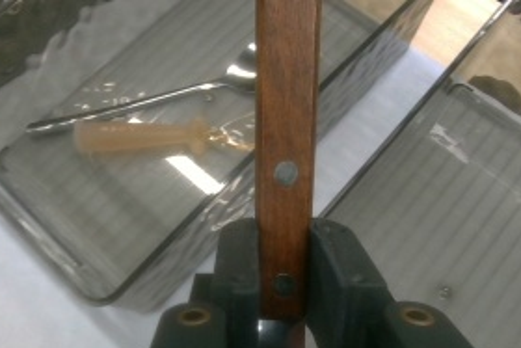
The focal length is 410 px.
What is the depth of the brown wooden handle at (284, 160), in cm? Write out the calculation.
Real size: about 1.1 cm
Opposite edges: (257, 160), (313, 160)
Size in pixels = 313 - 257 = 56 px
Distance = focal length * real size / size in pixels = 410 * 1.1 / 56 = 8.1 cm
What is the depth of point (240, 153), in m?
0.260
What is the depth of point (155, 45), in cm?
28.6
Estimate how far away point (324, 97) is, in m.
0.200
